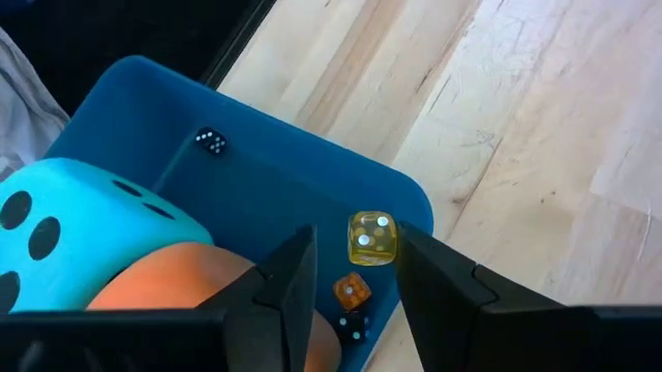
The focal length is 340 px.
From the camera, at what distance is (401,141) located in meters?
0.19

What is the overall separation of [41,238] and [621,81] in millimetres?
274

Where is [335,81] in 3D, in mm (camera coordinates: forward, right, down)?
(216, 4, -67)

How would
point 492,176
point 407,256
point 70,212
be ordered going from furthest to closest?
point 492,176
point 70,212
point 407,256

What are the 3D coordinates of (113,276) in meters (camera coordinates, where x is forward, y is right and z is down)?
(0.130, -0.084, 0.036)

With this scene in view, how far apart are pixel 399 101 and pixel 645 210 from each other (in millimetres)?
127

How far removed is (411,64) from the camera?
0.670ft

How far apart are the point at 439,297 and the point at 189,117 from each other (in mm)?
200

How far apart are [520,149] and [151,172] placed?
0.728 ft

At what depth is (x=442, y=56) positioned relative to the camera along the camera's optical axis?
20.0 centimetres

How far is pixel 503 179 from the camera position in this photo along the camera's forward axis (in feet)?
0.56

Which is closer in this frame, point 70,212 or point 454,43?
point 70,212

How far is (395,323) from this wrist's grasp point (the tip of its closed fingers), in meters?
0.08

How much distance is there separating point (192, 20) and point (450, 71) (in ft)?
0.69

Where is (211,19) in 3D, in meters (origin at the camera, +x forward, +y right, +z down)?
(0.268, -0.094, -0.133)

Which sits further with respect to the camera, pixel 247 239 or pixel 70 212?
pixel 247 239

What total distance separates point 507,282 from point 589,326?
1.29 inches

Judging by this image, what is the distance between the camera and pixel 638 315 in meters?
0.04

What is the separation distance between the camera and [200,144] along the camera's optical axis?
0.710ft

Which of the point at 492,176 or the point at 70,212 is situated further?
the point at 492,176

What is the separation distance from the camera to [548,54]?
0.597ft

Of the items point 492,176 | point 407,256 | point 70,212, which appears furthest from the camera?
point 492,176

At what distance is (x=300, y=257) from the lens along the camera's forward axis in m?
0.08

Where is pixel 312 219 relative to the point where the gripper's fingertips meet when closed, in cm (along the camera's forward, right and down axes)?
(8.2, -2.0, 0.1)

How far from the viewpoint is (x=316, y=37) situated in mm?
232

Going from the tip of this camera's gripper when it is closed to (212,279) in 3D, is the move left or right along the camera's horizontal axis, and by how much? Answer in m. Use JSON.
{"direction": "left", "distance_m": 0.051}

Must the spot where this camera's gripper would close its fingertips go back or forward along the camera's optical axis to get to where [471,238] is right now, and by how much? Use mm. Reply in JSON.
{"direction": "forward", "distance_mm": 56}
